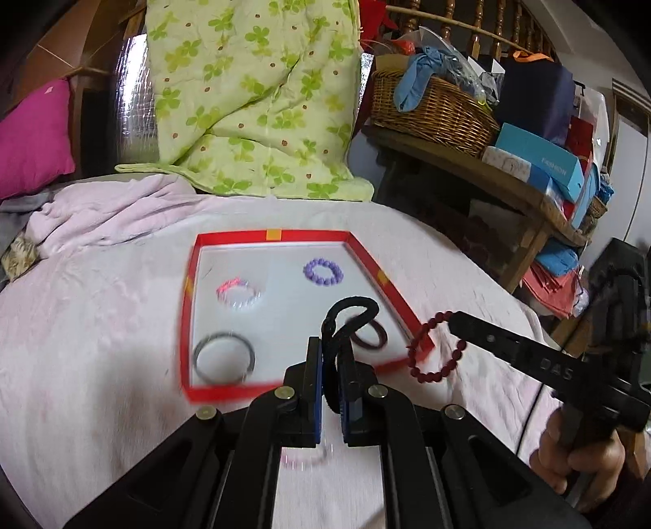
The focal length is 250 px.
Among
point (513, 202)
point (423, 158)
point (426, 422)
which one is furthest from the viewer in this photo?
point (423, 158)

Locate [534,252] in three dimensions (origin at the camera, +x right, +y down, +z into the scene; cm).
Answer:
(63.0, -8.1, 55.6)

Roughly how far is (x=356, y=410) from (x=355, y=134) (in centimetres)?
114.5

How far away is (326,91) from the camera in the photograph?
75.2 cm

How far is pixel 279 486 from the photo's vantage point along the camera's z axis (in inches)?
5.74

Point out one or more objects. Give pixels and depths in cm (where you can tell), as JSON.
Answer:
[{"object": "red-rimmed tray", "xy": [272, 235], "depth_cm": 40.4}, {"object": "magenta pillow", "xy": [34, 138]}, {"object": "wooden shelf", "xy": [467, 167], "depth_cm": 54.0}, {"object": "black hair tie", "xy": [349, 311]}, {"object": "silver bangle", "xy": [223, 357]}, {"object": "purple bead bracelet", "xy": [323, 272]}]

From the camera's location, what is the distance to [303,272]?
0.365m

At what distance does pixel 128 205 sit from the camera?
0.382 meters

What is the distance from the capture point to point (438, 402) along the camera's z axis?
0.763 ft

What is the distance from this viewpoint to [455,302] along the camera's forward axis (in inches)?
15.92

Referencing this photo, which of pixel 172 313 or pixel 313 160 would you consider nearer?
pixel 172 313

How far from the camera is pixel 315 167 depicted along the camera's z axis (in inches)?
31.03

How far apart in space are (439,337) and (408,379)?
100mm

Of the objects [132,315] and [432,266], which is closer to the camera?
[132,315]

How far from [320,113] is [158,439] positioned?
100.8 centimetres

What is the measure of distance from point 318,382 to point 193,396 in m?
0.152

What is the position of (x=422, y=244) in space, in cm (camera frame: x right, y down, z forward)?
(24.1, -8.7, 57.9)

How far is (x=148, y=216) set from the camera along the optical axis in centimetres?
41.0
